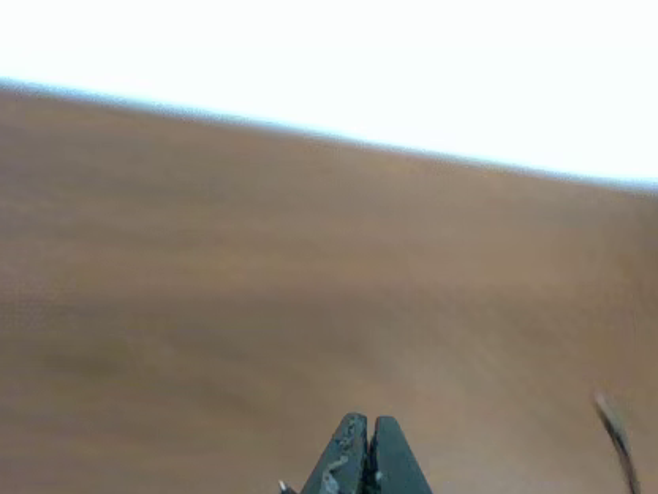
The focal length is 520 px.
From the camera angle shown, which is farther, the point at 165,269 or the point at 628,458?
the point at 628,458

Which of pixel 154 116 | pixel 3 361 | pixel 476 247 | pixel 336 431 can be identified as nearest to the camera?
pixel 3 361

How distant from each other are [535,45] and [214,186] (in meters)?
0.26

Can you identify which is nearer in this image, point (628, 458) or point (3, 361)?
point (3, 361)

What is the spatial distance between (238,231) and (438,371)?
0.576 feet

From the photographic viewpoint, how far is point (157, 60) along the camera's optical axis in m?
0.36

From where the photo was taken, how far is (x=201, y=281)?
340mm

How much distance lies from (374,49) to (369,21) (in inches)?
0.95

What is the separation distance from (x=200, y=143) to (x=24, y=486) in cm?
24.1

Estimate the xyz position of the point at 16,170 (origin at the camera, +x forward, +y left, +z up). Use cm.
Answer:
(33.4, 18.9, 4.7)

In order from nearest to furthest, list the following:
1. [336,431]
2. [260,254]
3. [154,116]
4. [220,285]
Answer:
[336,431] → [220,285] → [260,254] → [154,116]

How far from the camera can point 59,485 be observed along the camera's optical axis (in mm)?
261

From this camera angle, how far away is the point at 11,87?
360 millimetres

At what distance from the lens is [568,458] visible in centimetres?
37.1

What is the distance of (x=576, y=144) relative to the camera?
503mm

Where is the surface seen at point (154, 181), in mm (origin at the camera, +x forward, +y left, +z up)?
(364, 117, 44)

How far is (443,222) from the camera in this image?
445 millimetres

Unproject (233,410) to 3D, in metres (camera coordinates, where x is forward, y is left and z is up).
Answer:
(0.307, 0.056, -0.097)

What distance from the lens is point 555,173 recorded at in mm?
544

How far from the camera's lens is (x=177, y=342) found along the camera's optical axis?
0.32 metres

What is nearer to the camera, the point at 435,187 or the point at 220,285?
the point at 220,285

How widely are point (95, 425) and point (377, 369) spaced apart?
0.17 m

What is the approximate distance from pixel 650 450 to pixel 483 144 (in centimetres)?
30.8
